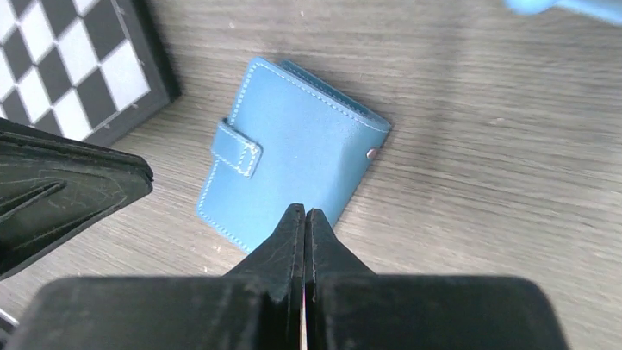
(1) If the robot turns its camera a little to the left, does the chessboard at <59, 65> move toward the middle of the view?
Solution: yes
(2) In a vertically flipped version of this photo, is the chessboard at <59, 65> on the left or right?
Solution: left
